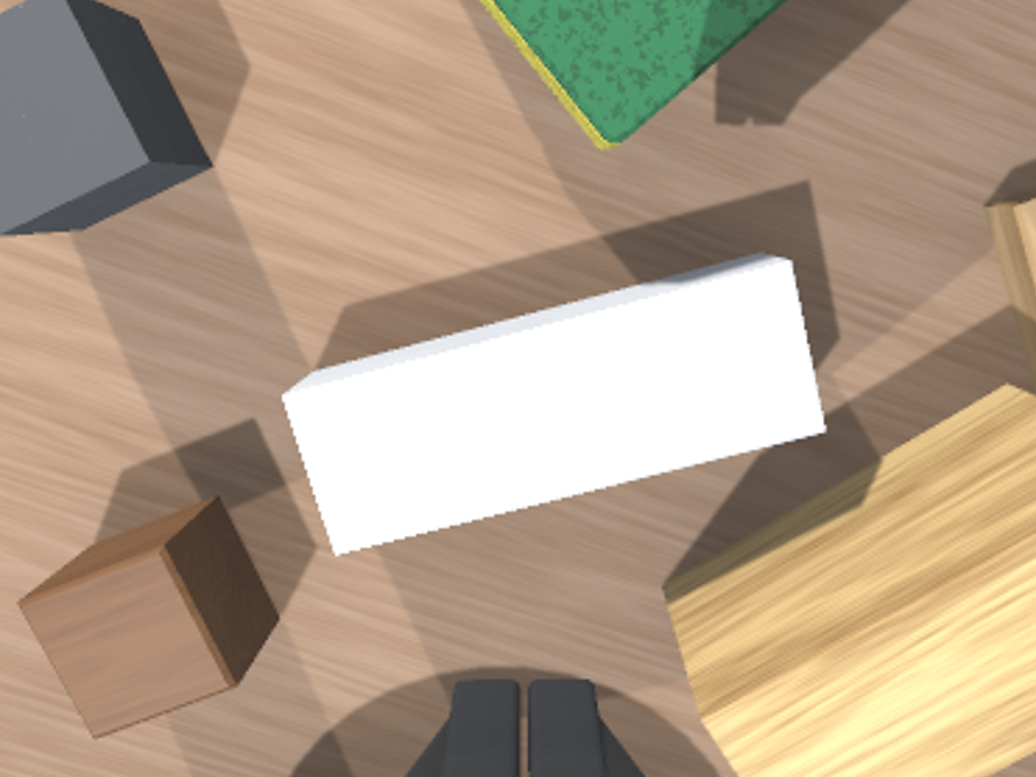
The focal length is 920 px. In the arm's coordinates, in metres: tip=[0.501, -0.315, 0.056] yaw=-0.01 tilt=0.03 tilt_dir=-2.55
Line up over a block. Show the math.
Block: at (557, 403)
Going straight down, the gripper lands at: (535, 466)
Offset right in the image ≈ 0.005 m
Offset up in the image ≈ 0.014 m
Image right, in the arm's axes = (cos(yaw), sin(yaw)) = (cos(-0.01), sin(-0.01)) = (1.000, -0.010)
Image up, in the arm's axes = (-sin(yaw), cos(yaw)) = (0.010, 1.000)
Move = offset right × image right + offset up × image up = 0.005 × (1.000, -0.010) + 0.014 × (0.010, 1.000) = (0.005, 0.014) m
Target = tip + move = (0.501, -0.315) + (0.005, 0.014) = (0.506, -0.301) m
Distance to move = √(0.005² + 0.014²) = 0.015 m
Lined up to begin with (within 0.02 m)? 0.015 < 0.02, so yes
